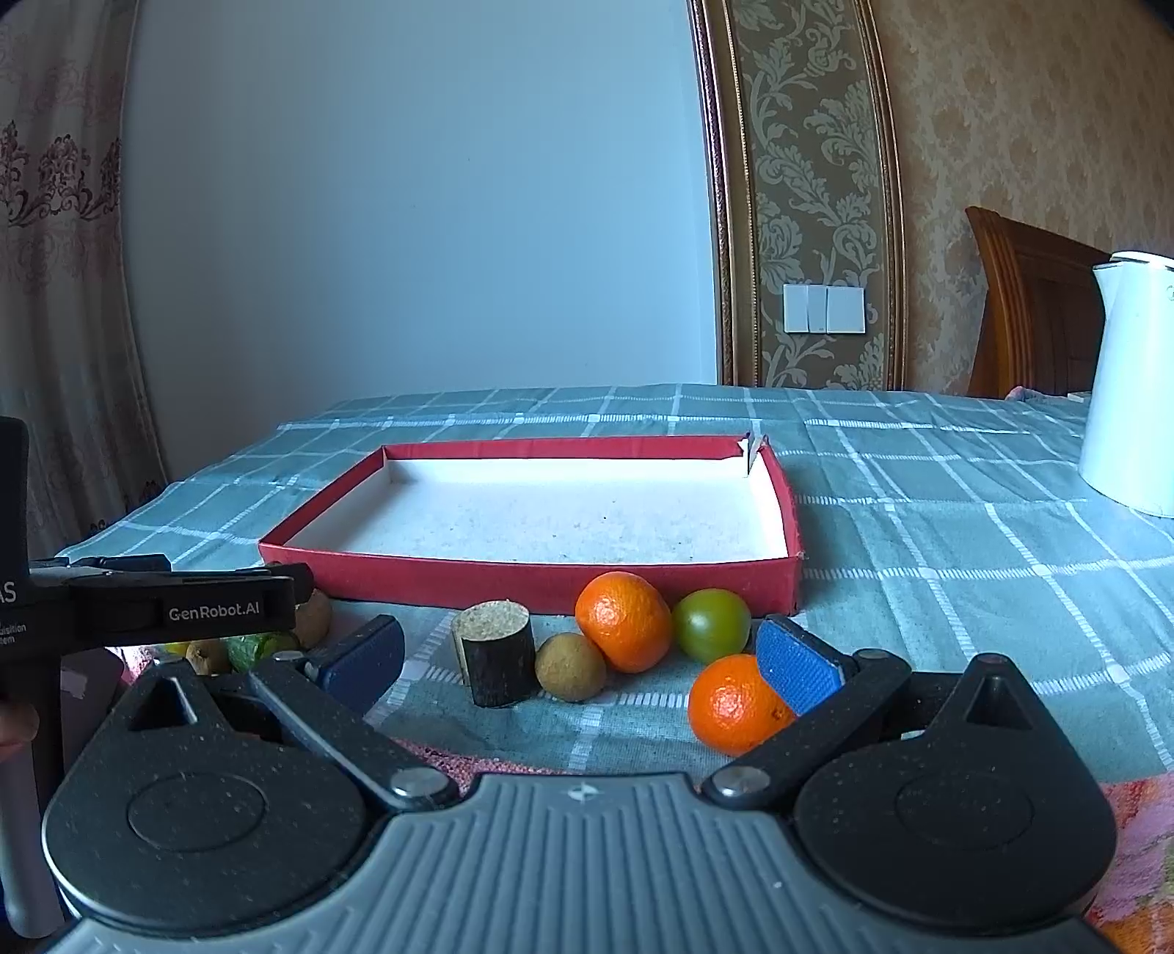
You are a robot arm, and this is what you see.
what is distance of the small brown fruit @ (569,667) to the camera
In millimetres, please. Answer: Approx. 212 mm.
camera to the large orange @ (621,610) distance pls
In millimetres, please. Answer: Approx. 218 mm.
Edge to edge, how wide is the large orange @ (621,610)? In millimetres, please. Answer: Approx. 44 mm.
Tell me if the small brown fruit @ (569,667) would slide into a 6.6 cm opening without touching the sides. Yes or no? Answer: Yes.
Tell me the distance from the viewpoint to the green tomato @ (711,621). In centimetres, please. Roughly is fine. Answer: Approx. 22 cm.
